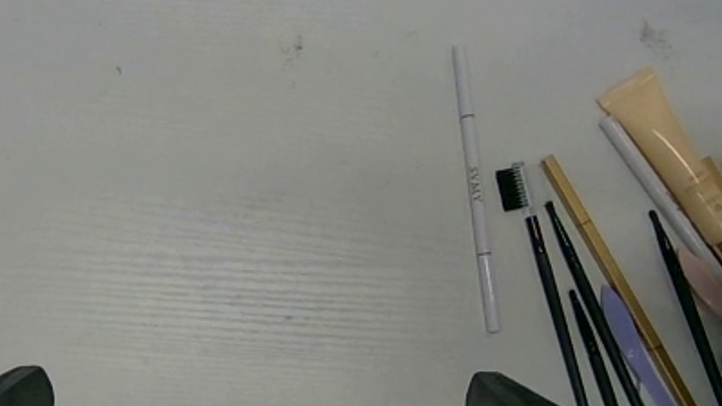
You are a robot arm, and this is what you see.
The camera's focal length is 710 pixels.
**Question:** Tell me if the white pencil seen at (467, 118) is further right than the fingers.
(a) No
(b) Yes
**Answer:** (b) Yes

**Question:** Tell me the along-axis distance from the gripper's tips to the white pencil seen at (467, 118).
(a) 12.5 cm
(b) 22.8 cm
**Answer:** (b) 22.8 cm

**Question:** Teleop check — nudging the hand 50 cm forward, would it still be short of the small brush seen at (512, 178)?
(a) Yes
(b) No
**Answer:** (b) No

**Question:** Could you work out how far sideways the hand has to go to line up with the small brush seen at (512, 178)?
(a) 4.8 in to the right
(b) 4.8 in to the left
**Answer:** (a) 4.8 in to the right

